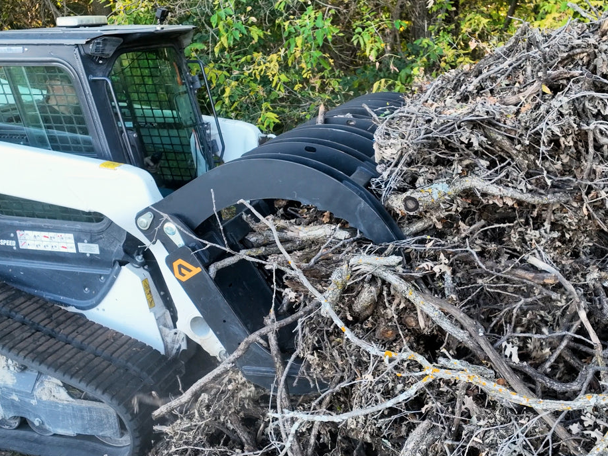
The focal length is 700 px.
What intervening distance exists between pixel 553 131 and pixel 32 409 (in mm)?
2844

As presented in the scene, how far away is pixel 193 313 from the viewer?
11.4ft

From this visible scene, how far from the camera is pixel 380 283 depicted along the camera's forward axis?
2640mm

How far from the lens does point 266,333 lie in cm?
289

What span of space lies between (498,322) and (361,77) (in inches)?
187

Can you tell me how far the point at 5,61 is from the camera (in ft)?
11.3

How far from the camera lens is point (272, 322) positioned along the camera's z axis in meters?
2.89

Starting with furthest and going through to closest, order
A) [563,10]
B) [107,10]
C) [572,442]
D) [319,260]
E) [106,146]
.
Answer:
[107,10]
[563,10]
[106,146]
[319,260]
[572,442]

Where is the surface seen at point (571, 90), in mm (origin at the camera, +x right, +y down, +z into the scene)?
(1012, -520, 2593)

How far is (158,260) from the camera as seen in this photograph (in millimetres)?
3394

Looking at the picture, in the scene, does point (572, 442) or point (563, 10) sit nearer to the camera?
point (572, 442)

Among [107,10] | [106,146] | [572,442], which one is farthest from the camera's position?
[107,10]

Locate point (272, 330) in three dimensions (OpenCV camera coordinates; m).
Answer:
(-0.13, 0.42, 2.87)

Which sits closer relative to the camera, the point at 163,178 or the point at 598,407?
the point at 598,407

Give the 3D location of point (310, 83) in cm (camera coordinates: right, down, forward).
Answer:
(7, -138, 669)

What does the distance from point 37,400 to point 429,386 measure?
6.77 ft

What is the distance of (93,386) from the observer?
3.32 meters

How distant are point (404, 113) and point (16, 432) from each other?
2641 millimetres

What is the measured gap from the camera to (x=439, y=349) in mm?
2664

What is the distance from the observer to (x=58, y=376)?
132 inches

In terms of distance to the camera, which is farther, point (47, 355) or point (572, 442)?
point (47, 355)

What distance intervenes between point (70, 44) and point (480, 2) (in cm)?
499

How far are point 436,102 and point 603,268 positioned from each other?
96 cm
